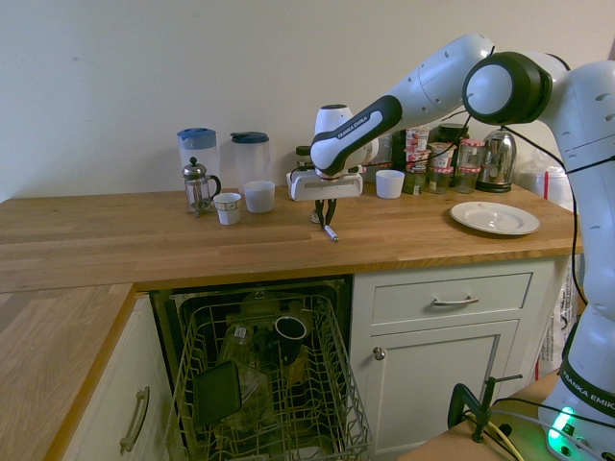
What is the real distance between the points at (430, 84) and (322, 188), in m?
0.431
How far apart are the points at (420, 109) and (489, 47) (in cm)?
14.5
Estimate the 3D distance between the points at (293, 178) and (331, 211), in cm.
15.5
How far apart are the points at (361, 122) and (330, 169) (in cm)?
13.4
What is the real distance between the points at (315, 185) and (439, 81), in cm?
44.8
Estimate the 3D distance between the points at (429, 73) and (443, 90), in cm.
4.1
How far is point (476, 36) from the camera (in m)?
0.642
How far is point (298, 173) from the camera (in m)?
1.028
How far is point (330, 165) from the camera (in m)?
0.859
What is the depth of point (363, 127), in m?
0.777
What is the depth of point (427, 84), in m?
0.694
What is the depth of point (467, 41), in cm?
64.1
